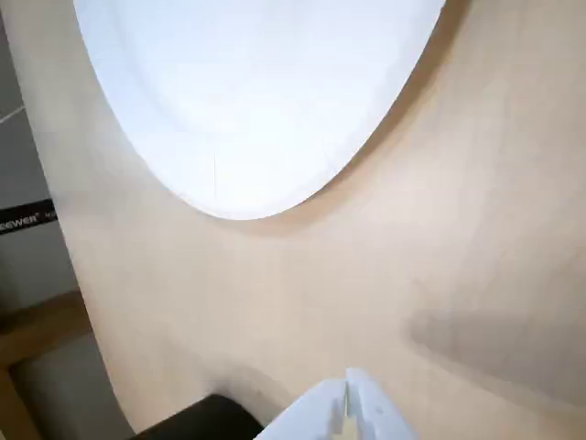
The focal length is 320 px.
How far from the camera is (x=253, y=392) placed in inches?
6.55

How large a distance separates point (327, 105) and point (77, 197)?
0.237 meters

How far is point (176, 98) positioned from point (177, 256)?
8.4 cm

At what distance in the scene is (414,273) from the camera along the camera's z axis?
0.292 feet

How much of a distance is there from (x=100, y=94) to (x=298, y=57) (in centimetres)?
14.2

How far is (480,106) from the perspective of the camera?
6.8 centimetres

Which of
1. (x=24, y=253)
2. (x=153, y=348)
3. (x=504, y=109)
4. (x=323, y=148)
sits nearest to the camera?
(x=504, y=109)

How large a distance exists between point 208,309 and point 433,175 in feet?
0.428

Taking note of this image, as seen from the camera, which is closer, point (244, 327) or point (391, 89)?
point (391, 89)

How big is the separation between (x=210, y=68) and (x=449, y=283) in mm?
105

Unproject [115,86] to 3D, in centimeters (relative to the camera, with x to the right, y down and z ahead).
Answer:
(-7.1, -7.2, 15.0)

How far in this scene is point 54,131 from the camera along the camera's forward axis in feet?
0.789

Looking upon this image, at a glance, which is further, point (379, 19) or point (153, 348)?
point (153, 348)

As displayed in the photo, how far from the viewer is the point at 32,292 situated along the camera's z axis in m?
0.671

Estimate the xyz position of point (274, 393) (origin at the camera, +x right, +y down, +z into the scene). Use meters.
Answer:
(0.003, 0.074, 0.154)

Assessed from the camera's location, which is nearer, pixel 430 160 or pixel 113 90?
pixel 430 160

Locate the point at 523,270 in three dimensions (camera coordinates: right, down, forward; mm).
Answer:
(58, 7, 73)

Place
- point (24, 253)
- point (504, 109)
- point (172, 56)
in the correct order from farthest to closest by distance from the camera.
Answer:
point (24, 253) → point (172, 56) → point (504, 109)

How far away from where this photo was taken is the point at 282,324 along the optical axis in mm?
133

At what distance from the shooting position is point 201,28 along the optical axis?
0.112 m

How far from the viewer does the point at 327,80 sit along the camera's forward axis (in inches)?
3.29

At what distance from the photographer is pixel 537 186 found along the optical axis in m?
0.067

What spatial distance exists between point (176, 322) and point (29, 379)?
0.698 metres
